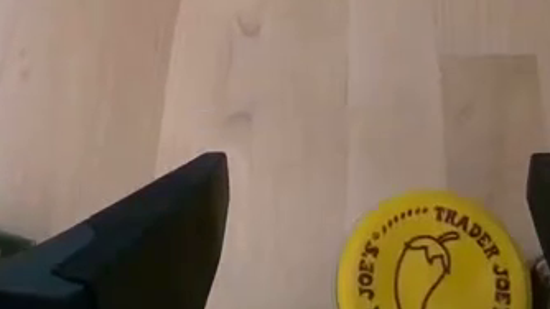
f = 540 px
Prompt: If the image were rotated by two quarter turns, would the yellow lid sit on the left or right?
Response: left

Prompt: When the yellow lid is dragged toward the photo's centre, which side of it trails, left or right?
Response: right

